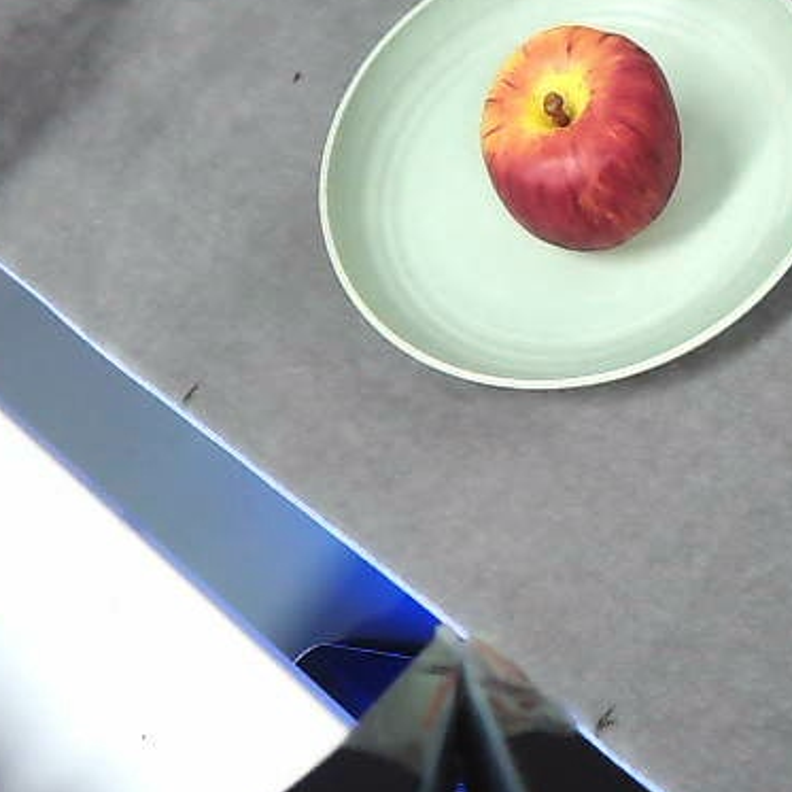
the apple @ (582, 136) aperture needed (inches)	3
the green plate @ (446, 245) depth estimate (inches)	16
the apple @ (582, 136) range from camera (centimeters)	32
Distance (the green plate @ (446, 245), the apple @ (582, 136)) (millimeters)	90
